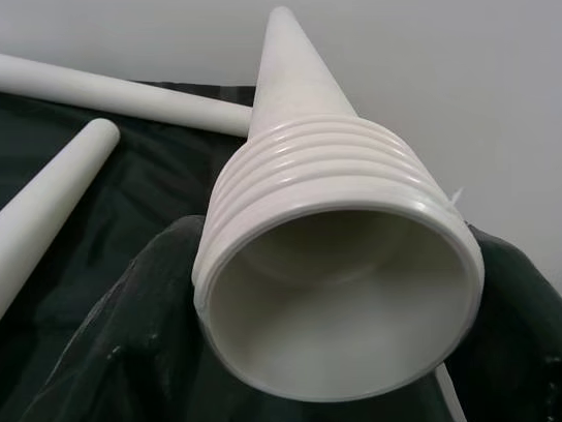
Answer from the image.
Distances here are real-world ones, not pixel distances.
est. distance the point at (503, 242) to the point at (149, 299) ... 5.8 cm.
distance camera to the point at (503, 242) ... 7.1 cm.
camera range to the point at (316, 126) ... 7.2 cm.
